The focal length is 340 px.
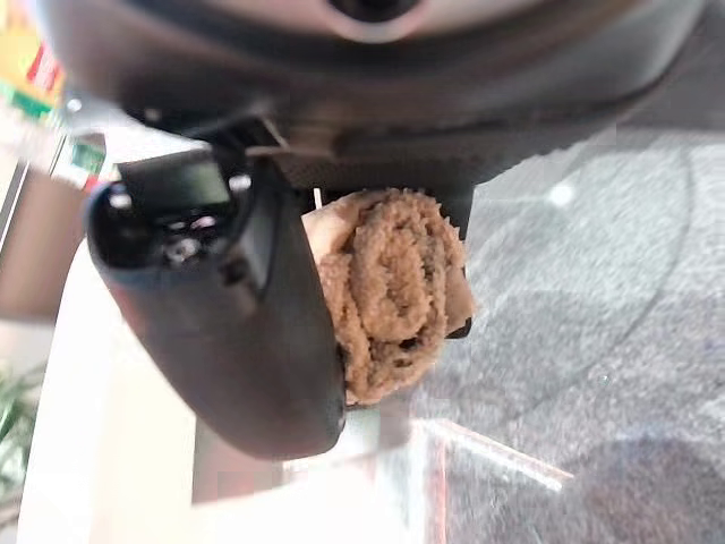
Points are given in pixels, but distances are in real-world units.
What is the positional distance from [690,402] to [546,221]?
0.878 feet

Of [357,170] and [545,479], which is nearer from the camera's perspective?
[357,170]

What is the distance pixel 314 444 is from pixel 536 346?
0.453 metres

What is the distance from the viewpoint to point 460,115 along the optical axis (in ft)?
0.167

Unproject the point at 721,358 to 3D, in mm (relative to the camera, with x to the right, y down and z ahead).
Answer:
(366, 79, 344)

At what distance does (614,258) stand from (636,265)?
0.077 ft

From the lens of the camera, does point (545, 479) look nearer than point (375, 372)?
No

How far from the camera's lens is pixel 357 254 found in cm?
9.1

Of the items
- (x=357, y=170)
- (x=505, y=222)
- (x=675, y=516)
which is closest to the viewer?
(x=357, y=170)

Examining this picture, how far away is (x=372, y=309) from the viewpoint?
88 millimetres

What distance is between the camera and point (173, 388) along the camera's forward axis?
0.219ft

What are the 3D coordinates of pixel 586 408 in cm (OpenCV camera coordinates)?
(26.7, 15.0, 40.7)

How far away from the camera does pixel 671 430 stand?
0.358 m

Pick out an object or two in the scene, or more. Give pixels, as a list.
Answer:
- cloth [391,289]

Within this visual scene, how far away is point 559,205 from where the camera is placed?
19.29 inches

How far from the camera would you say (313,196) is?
104mm

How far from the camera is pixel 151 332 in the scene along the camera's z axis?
0.184 feet

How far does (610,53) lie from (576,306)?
18.58 inches
